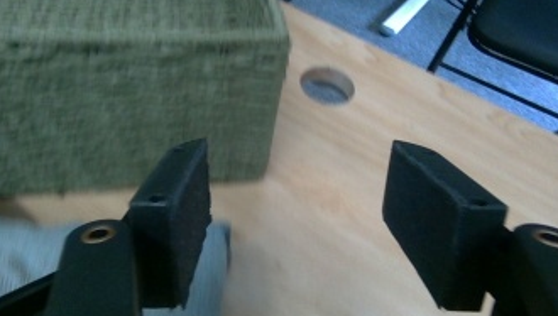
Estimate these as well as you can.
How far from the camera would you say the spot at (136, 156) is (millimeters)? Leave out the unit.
216
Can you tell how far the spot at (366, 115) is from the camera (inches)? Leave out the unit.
12.4
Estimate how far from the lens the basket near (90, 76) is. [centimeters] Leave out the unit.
16.7
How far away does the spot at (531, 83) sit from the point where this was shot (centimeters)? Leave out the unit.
137.7
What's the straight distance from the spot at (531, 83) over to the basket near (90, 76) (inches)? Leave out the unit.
62.8
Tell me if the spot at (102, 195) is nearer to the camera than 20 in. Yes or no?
Yes.
